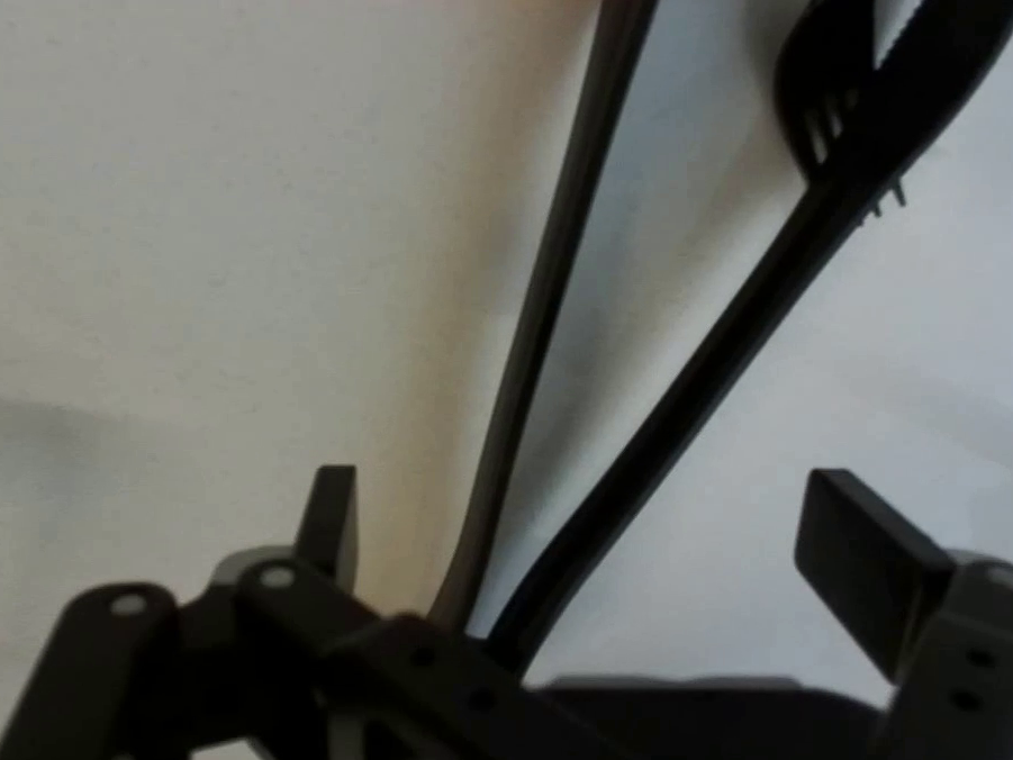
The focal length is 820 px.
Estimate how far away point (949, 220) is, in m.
0.206
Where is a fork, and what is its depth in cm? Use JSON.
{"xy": [829, 48], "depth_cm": 17.2}
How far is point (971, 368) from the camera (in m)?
0.227
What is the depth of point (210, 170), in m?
0.162
